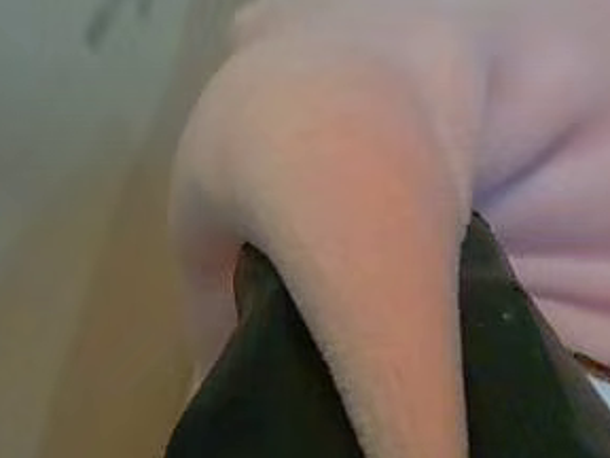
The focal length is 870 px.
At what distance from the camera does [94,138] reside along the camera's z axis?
34.2 centimetres

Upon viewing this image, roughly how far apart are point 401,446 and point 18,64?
0.260m

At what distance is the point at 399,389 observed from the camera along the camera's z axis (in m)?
0.061

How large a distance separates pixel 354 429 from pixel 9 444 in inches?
8.55

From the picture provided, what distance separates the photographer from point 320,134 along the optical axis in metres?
0.076

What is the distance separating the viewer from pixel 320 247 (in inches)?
2.66

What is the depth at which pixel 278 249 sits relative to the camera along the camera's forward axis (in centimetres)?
7.0

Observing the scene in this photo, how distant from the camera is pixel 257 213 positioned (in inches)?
2.90

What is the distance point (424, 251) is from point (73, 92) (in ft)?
0.931

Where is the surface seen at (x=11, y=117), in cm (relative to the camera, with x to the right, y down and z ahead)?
(-9.5, -3.6, 28.0)

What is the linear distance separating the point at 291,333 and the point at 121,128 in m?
0.319

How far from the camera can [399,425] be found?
0.198 feet

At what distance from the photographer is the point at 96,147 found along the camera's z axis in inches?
13.42

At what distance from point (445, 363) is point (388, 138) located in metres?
0.023

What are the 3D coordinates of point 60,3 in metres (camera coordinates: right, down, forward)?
(-0.095, -0.087, 0.331)

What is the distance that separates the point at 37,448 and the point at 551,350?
0.231 meters

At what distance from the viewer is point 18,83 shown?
28.7 cm

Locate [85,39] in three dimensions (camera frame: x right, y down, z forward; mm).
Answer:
(-89, -77, 349)
